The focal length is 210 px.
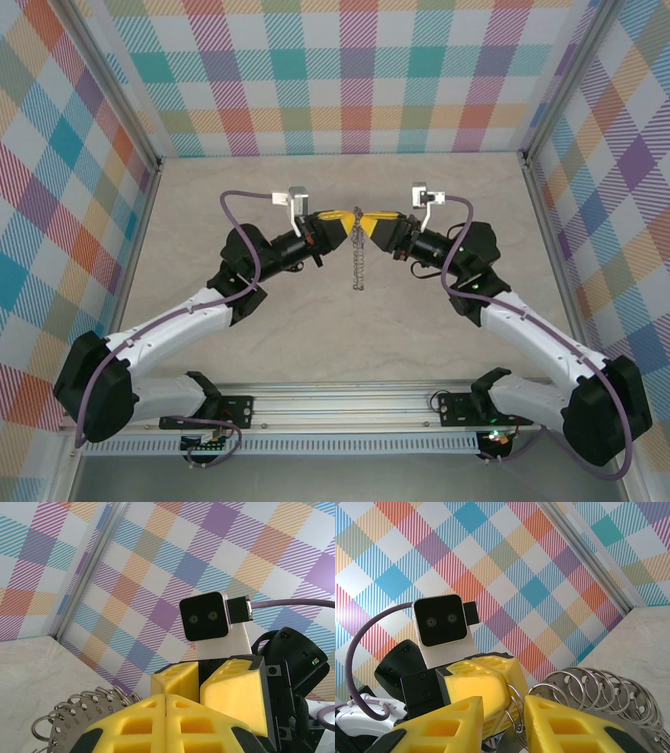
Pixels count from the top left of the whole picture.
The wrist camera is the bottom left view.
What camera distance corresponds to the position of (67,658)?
710mm

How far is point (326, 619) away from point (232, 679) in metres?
0.649

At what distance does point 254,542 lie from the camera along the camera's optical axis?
0.620 metres

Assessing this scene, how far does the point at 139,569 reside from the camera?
2.409ft

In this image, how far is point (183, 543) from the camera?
682mm

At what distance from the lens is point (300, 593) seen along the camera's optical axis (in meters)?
0.596

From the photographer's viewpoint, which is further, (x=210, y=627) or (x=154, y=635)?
(x=154, y=635)

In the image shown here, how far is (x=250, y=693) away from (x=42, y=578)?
710 millimetres

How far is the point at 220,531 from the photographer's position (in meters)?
0.646

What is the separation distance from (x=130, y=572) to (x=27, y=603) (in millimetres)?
346

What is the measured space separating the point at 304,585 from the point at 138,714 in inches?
26.90

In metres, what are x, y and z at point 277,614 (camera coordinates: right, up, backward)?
(0.343, 0.041, -0.618)

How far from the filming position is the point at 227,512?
24.94 inches

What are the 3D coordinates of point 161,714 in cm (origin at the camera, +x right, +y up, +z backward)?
(-0.1, -3.0, -7.1)

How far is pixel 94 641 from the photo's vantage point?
809mm

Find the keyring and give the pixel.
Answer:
(71, 724)

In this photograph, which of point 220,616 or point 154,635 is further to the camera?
point 154,635

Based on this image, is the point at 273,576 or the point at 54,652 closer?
the point at 273,576
